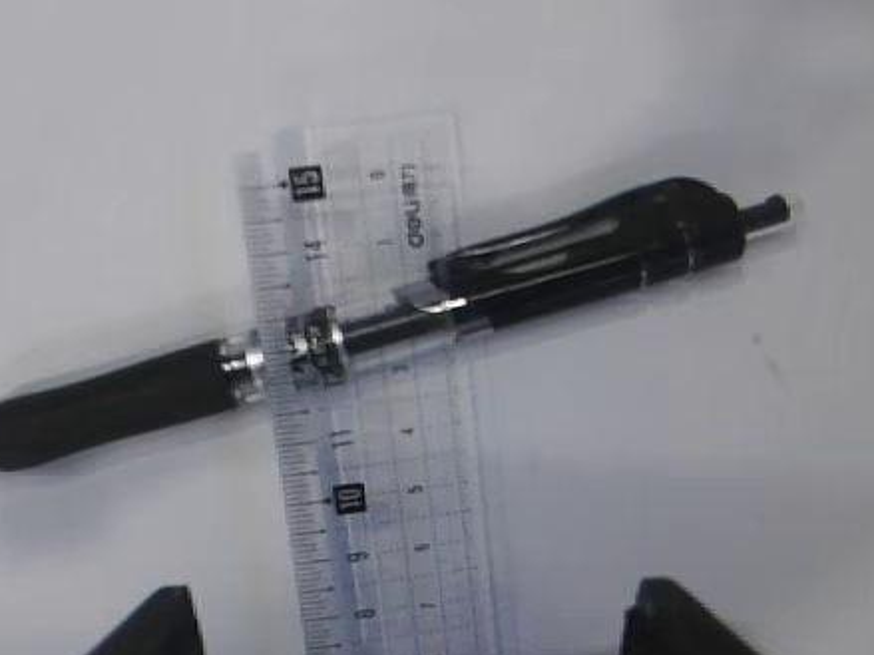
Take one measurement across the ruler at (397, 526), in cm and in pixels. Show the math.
Actual size ≈ 3.4 cm
Edge pixels: (289, 538), (483, 518)
Size in the image = √((483 - 289)² + (538 - 518)²) = 195 px
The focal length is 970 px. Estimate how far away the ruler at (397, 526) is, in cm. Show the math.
Distance from the camera = focal length × actual size / size in the image = 970 × 3.4 / 195 = 16.9 cm
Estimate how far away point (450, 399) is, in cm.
16.6
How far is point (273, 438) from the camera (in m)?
0.165
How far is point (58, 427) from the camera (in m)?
0.153
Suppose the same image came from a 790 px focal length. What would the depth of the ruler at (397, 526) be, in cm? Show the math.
Distance from the camera = focal length × actual size / size in the image = 790 × 3.4 / 195 = 13.8 cm
